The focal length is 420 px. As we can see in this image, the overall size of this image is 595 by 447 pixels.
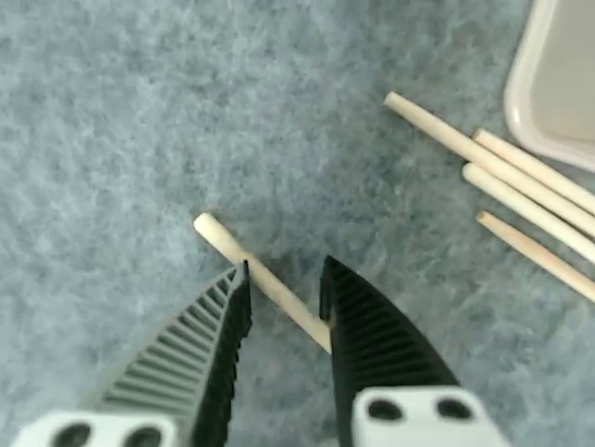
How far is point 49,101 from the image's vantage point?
11.7cm

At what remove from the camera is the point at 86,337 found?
129 mm

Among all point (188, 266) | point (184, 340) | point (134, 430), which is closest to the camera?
point (134, 430)

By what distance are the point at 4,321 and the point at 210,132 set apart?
0.084m

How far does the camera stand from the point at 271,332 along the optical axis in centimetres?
13.3

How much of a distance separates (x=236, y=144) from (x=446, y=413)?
8.8 cm

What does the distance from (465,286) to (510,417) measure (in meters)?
0.052

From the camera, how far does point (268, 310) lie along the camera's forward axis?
0.132m

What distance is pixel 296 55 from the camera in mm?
123

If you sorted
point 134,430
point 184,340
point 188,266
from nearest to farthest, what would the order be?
point 134,430, point 184,340, point 188,266

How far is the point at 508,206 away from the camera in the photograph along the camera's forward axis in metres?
0.136

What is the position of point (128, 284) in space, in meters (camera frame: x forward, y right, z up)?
(0.128, -0.051, -0.018)

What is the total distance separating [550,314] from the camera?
144 mm

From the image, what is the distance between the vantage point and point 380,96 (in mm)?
127

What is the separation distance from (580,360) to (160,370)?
0.143 m

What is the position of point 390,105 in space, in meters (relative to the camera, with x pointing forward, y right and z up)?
(0.127, 0.028, 0.036)

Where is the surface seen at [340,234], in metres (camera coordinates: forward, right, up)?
(0.133, 0.014, -0.002)

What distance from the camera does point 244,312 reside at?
12.1 centimetres

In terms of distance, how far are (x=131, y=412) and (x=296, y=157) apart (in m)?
0.080

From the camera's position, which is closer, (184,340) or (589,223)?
(184,340)

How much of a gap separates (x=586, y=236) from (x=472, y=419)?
3.94 inches

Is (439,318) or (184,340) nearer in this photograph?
(184,340)

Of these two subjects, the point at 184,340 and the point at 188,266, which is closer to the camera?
the point at 184,340
